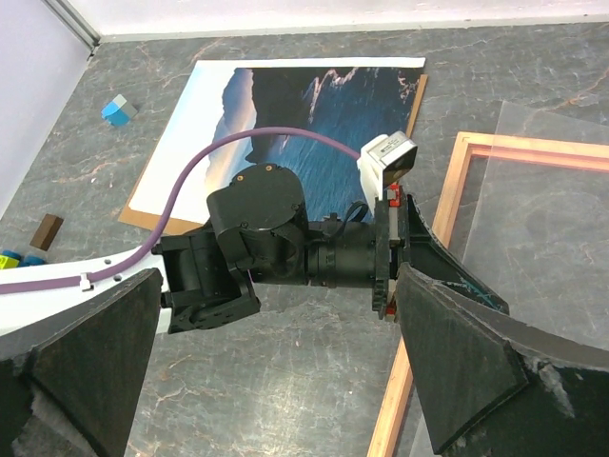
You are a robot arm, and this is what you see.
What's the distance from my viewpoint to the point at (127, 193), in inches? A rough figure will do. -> 26
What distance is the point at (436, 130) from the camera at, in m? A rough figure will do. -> 0.53
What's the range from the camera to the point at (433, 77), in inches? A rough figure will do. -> 22
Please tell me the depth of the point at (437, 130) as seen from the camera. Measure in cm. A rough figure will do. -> 53
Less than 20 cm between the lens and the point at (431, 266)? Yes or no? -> No.
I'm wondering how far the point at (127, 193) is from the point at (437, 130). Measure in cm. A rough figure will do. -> 48
